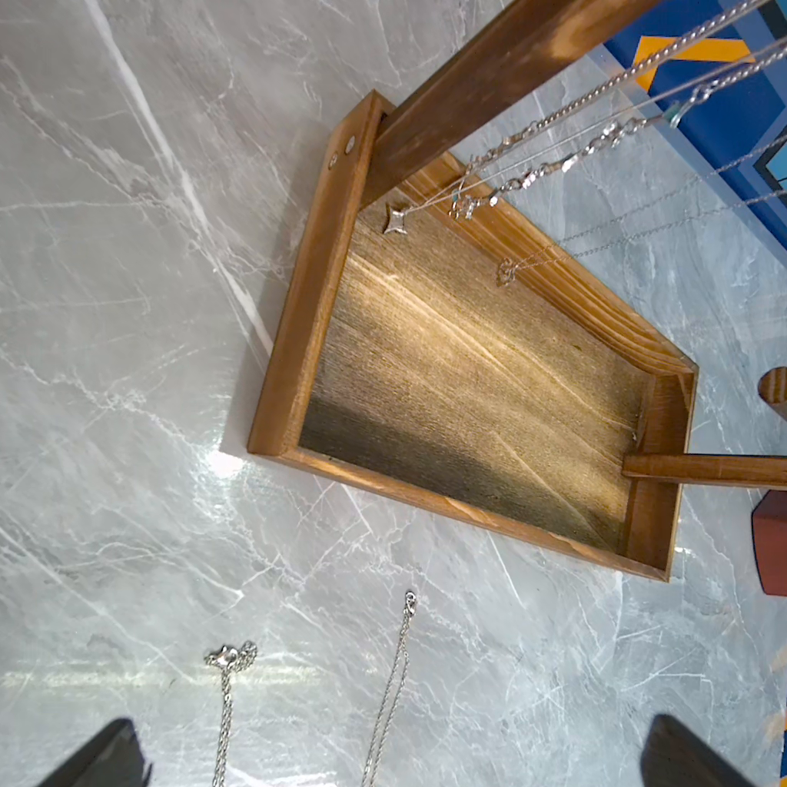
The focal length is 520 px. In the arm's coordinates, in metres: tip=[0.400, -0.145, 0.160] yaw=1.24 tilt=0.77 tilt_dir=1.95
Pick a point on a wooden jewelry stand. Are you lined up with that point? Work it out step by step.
Wooden jewelry stand: pixel (476, 398)
Where the gripper would land if it went straight down: (188, 587)
Offset right in the picture ≈ 0.156 m
Offset up in the picture ≈ 0.080 m
Picture right, in the arm's axes = (cos(yaw), sin(yaw)) = (cos(1.24), sin(1.24)) = (0.325, 0.946)
Picture up, in the arm's axes = (-sin(yaw), cos(yaw)) = (-0.946, 0.325)
Move = offset right × picture right + offset up × picture up = 0.156 × (0.325, 0.946) + 0.080 × (-0.946, 0.325) = (-0.025, 0.174) m
Target = tip + move = (0.400, -0.145) + (-0.025, 0.174) = (0.375, 0.029) m
Distance to move = √((-0.025)² + 0.174²) = 0.176 m
Lined up (within 0.02 m)? 0.176 ≥ 0.02, so no
